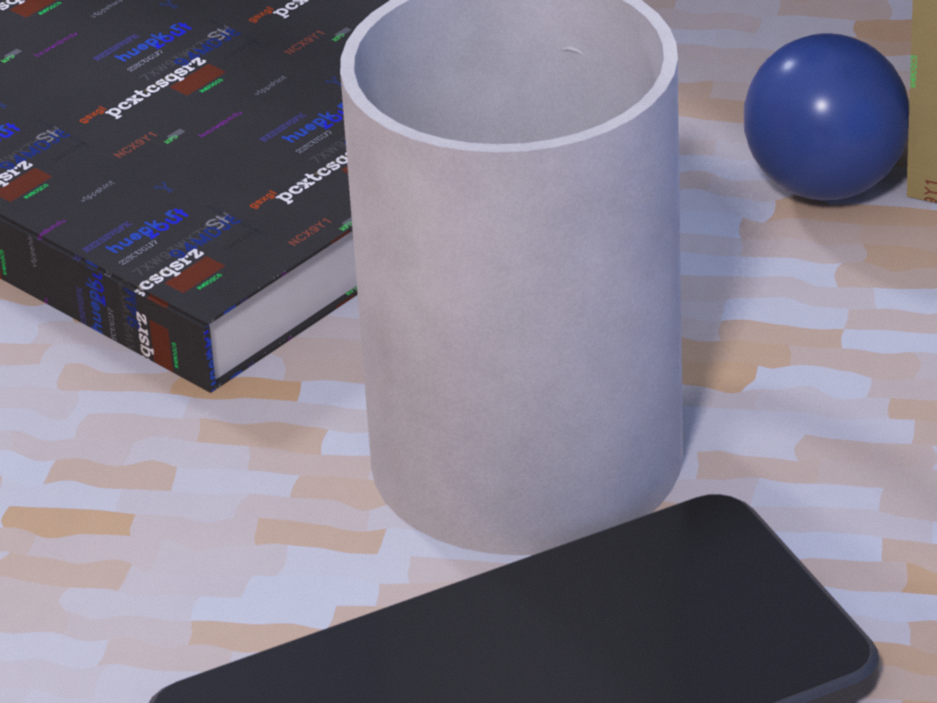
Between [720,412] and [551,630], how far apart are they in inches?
3.80

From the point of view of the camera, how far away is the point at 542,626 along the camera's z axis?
830mm

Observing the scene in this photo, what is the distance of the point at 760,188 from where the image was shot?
38.44 inches

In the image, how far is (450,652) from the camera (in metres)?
0.824

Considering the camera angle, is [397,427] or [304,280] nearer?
[397,427]

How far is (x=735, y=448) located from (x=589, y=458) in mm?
55

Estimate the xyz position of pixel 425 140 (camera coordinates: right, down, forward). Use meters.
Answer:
(-0.009, -0.045, 0.800)

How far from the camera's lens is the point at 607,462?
2.796 feet

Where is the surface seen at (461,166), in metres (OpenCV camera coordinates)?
(-0.002, -0.039, 0.799)

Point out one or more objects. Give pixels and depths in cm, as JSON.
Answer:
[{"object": "ball", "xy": [826, 116], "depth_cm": 94.2}]

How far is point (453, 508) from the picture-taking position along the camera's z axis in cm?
85.9

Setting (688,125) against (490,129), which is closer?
(490,129)

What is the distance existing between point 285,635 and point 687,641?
0.092 m

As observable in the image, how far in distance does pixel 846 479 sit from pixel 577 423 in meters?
0.075

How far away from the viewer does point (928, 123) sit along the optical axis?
95.3 centimetres

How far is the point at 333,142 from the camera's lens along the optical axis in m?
0.965

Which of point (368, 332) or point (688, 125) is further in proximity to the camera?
point (688, 125)

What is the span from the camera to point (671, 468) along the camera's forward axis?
2.870 ft
